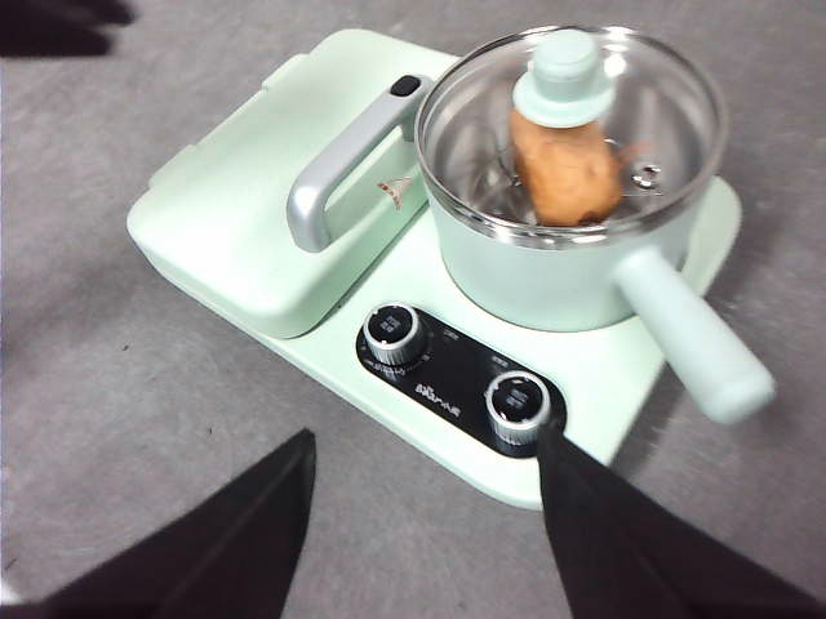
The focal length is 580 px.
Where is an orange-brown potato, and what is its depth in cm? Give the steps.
Location: (565, 167)
Edges: (516, 167), (620, 167)
Apparent span = 620 - 516 = 104 px
Physical span: about 5.4 cm
Depth = focal length * physical span / apparent span = 580 * 5.4 / 104 = 30.1 cm
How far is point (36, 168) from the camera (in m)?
0.580
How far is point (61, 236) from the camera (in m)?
0.520
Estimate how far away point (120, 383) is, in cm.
42.5
